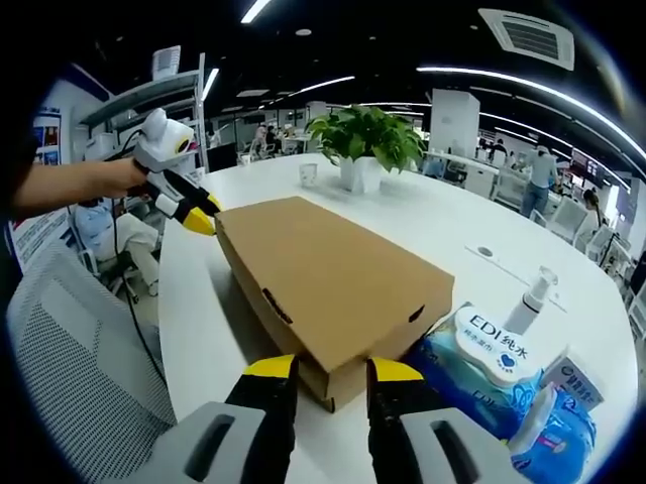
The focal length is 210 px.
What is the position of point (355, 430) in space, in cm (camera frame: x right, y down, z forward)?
(2.1, 15.4, 14.6)

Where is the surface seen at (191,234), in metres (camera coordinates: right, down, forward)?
(-0.366, -0.064, 0.463)

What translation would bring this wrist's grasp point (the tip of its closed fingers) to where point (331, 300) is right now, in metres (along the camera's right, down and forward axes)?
(-0.012, -0.028, 0.010)

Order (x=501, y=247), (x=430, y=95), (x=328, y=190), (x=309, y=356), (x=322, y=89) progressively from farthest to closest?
(x=322, y=89) → (x=430, y=95) → (x=328, y=190) → (x=501, y=247) → (x=309, y=356)

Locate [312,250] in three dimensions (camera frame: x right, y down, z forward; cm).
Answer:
(-1.8, -0.8, 19.3)

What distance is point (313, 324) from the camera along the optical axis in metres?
0.121

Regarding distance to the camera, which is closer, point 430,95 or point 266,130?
point 430,95

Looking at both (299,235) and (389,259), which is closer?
(389,259)

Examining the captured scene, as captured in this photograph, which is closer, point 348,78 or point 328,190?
point 328,190

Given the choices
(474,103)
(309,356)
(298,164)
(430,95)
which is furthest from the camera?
(430,95)

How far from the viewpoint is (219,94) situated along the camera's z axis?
3755mm

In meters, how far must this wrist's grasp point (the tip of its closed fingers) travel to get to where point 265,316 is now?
0.068

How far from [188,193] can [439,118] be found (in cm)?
564.1

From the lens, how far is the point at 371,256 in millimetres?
188

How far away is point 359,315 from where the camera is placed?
0.422 ft

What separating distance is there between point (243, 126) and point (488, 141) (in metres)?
7.065

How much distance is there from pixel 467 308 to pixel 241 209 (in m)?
0.314

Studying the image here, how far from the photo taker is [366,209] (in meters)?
0.568

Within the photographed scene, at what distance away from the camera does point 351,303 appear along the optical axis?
0.137 m

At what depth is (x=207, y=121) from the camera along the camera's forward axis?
4529 millimetres

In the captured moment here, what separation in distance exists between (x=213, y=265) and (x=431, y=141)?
5.502 m

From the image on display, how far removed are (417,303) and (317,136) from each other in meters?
0.649

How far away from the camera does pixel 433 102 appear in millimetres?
3776

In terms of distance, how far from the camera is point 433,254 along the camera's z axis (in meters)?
0.385

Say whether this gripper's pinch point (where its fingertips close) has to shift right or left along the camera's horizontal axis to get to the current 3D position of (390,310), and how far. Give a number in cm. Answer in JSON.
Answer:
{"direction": "right", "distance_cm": 2.6}

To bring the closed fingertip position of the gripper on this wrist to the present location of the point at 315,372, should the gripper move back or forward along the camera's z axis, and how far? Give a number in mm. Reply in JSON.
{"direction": "back", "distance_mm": 20}

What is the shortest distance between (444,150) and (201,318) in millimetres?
5468
